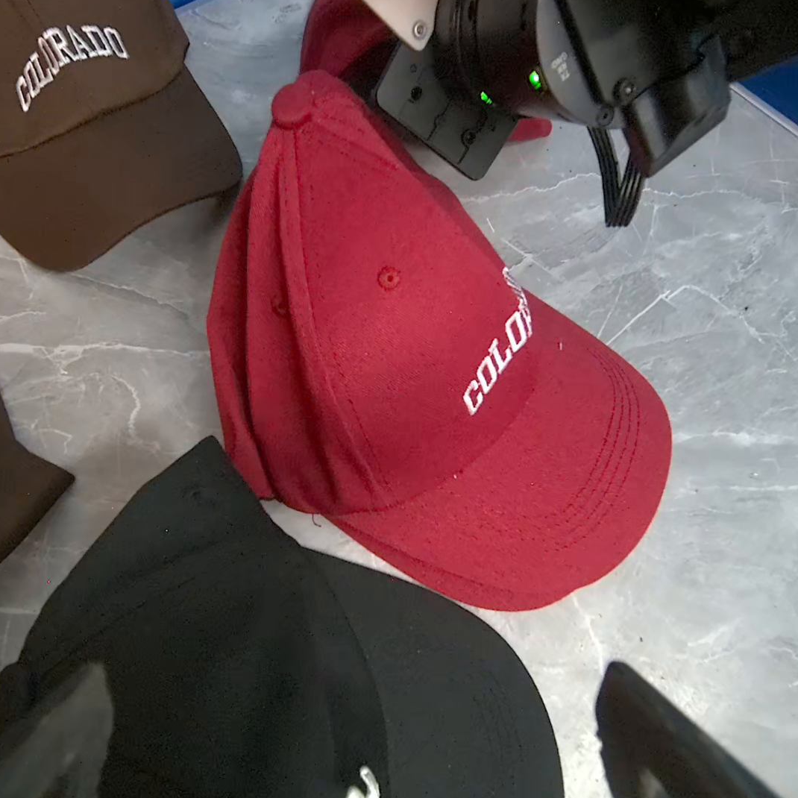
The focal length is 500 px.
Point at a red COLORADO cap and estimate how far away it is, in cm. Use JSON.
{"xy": [426, 410], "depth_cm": 20.4}
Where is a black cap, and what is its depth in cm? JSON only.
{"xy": [332, 718], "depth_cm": 17.1}
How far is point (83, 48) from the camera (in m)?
0.288
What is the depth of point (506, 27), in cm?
15.3
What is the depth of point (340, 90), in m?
0.189
